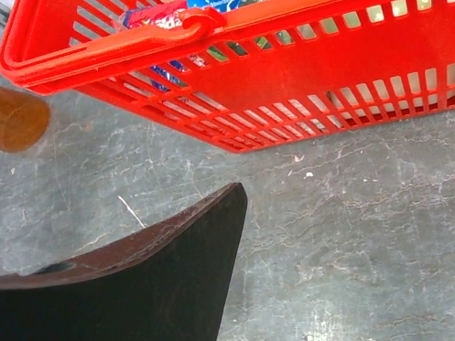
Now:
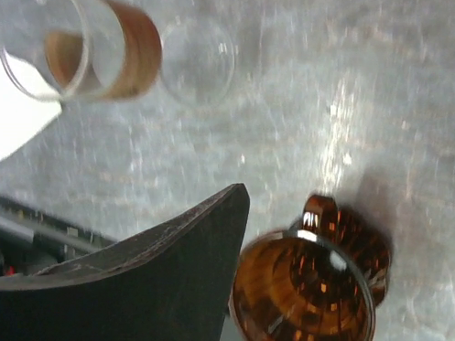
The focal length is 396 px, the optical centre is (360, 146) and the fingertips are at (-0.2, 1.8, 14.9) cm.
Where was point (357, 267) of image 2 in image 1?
out of view
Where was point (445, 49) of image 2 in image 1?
[390, 269]
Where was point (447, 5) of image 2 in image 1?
[384, 236]
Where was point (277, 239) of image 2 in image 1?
out of view
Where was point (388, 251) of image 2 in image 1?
out of view
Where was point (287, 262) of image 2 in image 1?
out of view
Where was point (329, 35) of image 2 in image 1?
[299, 273]
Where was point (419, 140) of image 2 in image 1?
out of view
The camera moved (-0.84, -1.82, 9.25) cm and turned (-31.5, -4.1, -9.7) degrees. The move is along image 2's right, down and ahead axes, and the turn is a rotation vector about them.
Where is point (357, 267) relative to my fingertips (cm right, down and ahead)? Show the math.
In image 1: out of view, so can't triangulate
Estimated depth ≈ 24.6 cm
Right of the camera = (x − centre x) × depth / focal length = (357 − 360) × 24.6 / 396 = -0.2 cm
Down from the camera = (y − centre y) × depth / focal length = (267 − 146) × 24.6 / 396 = 7.5 cm
From the fingertips = (right, down, depth) − fingertips = (-0.2, 7.5, 24.6) − (-0.2, 1.8, 14.9) = (0.0, 5.7, 9.7) cm
Is that point where the fingertips would close? no
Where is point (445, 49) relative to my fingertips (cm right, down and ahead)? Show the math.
In image 1: (390, 269)
Lens distortion: small
With the camera's turn undone = (390, 269) rotated by (31.5, 4.1, 9.7) degrees = (416, 52)
Shift in x = 416 − 445 = -29 px
Pixels from centre = 416 − 360 = 56 px
Depth = (focal length × move right − pixels from centre × move ahead) / shift = (396 × (-0.84) − 56 × 9.25) / (-29) = (-332.64 − 518) / (-29) = -850.64 / (-29) = 29.3 cm
Right of the camera = (x − centre x) × depth / focal length = (445 − 360) × 29.3 / 396 = 6.3 cm
Down from the camera = (y − centre y) × depth / focal length = (49 − 146) × 29.3 / 396 = -7.2 cm
From the fingertips = (right, down, depth) − fingertips = (6.3, -7.2, 29.3) − (-0.2, 1.8, 14.9) = (6.5, -9.0, 14.4) cm
Is that point where the fingertips would close? no
